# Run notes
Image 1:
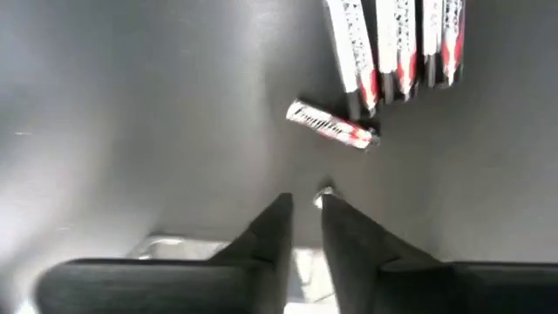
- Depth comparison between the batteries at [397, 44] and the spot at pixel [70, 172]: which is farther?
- the spot at pixel [70, 172]
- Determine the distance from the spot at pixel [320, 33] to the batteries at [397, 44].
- roughly 3.2 cm
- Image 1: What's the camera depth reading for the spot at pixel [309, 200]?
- roughly 16.3 cm
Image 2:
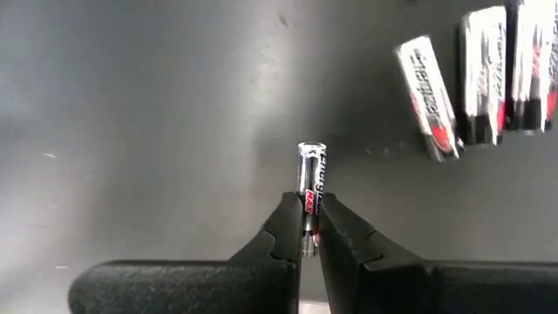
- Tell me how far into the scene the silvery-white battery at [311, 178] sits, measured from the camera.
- roughly 10.1 cm
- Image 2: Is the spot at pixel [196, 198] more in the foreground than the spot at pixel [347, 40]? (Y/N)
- N
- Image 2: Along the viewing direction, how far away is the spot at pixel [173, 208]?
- roughly 16.2 cm
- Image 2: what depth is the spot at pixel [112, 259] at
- roughly 18.5 cm
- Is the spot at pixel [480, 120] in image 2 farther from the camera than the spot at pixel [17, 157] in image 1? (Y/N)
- N
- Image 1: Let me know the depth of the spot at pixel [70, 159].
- roughly 19.1 cm
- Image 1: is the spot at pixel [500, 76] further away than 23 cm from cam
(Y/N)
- N
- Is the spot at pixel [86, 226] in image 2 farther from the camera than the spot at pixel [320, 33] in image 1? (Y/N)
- Y
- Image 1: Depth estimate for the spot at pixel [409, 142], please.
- roughly 13.3 cm
